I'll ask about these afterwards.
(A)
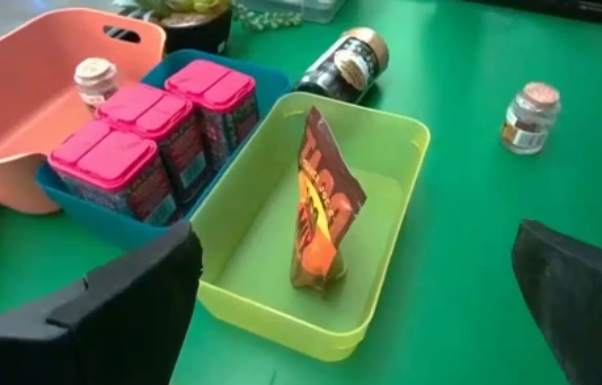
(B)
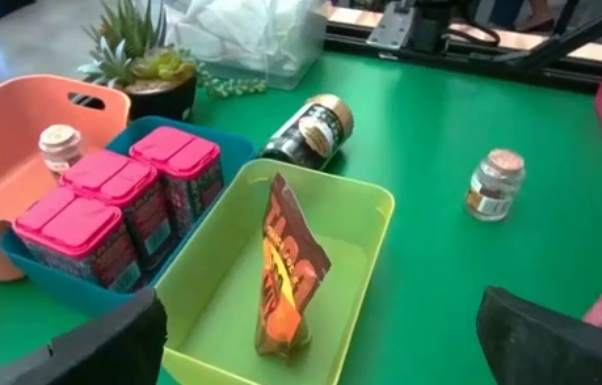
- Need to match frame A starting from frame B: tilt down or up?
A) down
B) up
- A) down
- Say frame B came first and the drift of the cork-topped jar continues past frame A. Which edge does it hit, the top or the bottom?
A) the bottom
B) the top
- B) the top
